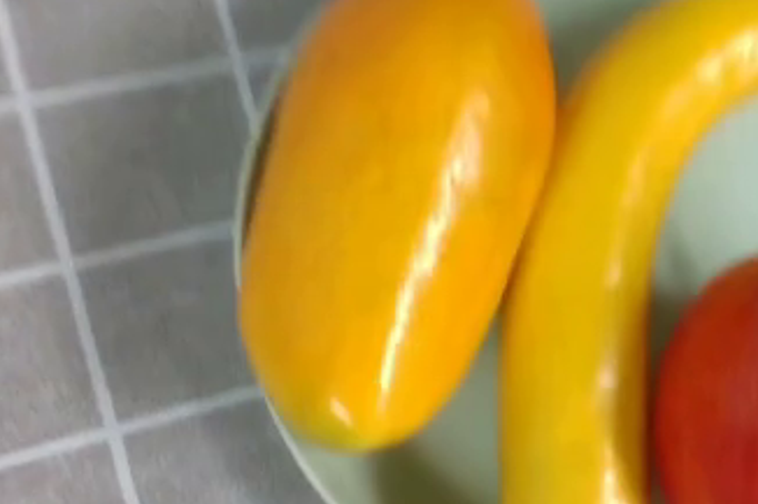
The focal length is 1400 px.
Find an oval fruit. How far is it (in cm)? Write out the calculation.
Pixel: (408, 152)
Opposite edges: (265, 149), (521, 234)
Apparent span = √((521 - 265)² + (234 - 149)²) = 270 px
Physical span ≈ 6.1 cm
Distance from the camera = focal length · physical span / apparent span = 1400 · 6.1 / 270 = 31.6 cm
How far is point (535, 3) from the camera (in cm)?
37.6
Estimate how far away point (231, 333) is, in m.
0.353
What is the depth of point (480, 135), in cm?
30.6
